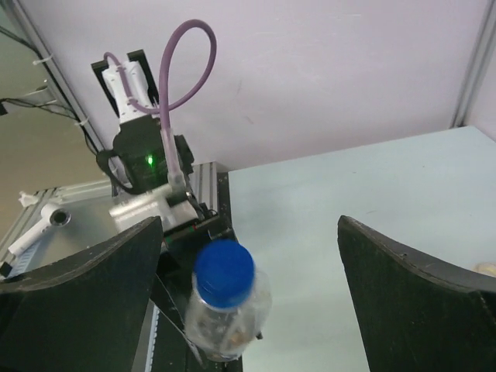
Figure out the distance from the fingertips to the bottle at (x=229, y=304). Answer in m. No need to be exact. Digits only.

0.04

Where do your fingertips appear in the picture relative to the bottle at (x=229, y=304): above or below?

above

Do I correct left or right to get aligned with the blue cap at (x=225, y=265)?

left

